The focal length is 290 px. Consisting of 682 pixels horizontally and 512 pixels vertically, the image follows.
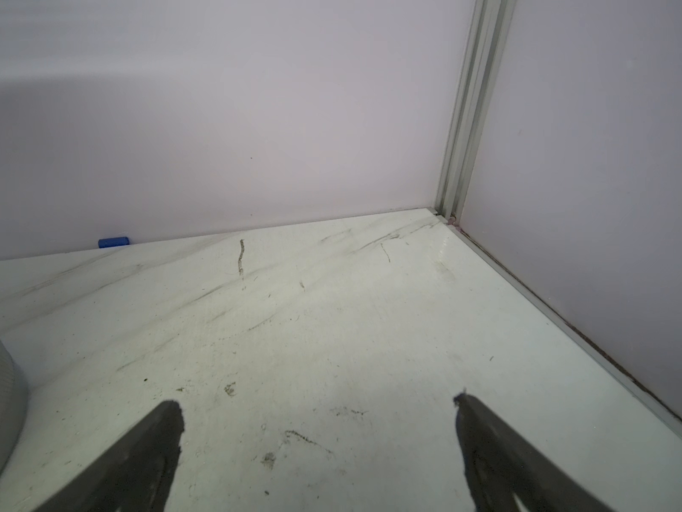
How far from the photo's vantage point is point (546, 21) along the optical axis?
1.015 ft

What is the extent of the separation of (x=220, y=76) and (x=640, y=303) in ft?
1.518

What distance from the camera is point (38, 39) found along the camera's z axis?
9.96 inches

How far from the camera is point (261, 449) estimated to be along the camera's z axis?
0.589 ft

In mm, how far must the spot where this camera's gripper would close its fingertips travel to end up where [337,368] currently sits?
137

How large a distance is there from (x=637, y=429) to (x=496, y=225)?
0.252 meters

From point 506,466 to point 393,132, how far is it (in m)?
0.399

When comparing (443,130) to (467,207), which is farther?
(467,207)

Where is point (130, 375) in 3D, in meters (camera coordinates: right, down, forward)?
(-0.164, 0.087, 0.211)

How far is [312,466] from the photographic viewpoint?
0.574ft

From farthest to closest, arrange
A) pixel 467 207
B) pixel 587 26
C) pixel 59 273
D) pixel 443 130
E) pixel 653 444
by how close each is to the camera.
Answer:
pixel 467 207 > pixel 443 130 > pixel 59 273 > pixel 587 26 > pixel 653 444

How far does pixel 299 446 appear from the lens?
0.601ft

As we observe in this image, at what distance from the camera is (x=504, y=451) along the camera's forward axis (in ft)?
0.244

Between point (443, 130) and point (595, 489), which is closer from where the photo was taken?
point (595, 489)

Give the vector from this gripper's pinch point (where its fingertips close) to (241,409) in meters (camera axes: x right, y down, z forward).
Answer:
(-0.060, 0.052, 0.102)

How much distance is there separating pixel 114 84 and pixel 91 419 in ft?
1.023

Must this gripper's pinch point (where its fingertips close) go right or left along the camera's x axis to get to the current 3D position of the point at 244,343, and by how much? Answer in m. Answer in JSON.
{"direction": "left", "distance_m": 0.073}

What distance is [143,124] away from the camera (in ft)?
1.040

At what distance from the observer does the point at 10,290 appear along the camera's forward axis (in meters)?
0.276

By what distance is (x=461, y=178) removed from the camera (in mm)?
454

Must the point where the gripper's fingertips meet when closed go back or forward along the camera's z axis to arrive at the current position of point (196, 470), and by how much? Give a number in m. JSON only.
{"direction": "forward", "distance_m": 0.073}

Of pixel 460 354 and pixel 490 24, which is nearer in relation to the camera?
pixel 460 354

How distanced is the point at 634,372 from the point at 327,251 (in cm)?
30.6

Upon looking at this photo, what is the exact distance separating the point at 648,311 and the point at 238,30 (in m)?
0.464

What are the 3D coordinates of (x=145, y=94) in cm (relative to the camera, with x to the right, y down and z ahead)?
(-22.4, -17.3, 30.3)

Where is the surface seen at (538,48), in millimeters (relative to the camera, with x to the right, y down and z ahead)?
(208, -207, 321)

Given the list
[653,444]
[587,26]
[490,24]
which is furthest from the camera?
[490,24]
